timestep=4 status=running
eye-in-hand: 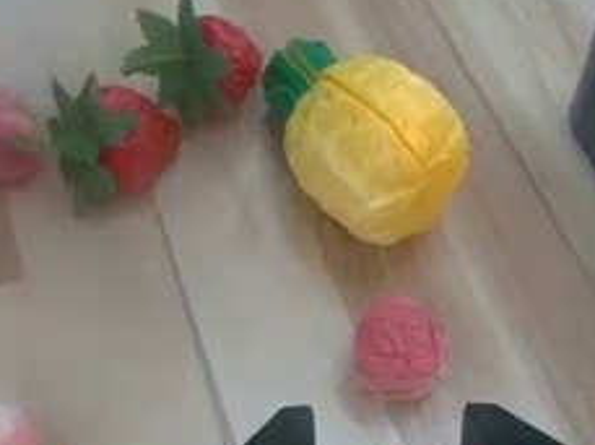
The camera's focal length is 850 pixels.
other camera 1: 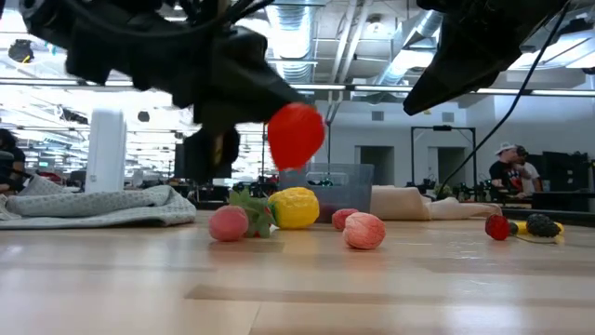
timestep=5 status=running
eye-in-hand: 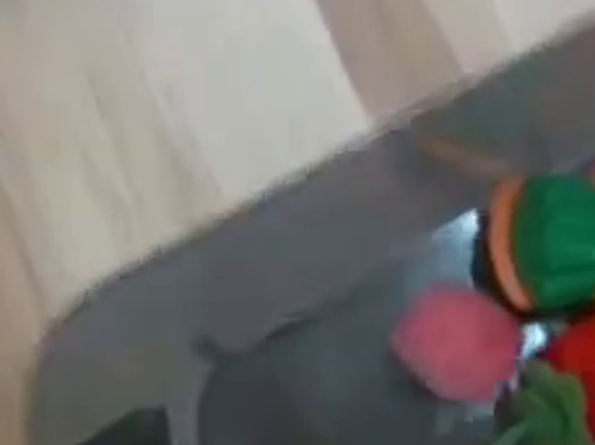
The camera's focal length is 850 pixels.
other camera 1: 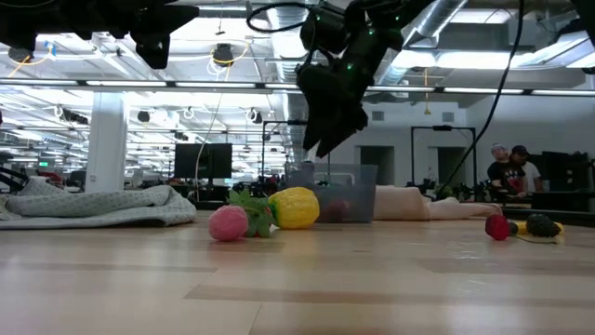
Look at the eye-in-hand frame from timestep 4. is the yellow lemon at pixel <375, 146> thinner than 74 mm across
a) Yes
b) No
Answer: a
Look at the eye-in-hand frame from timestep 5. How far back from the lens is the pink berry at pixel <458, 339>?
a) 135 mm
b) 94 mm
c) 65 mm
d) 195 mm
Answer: d
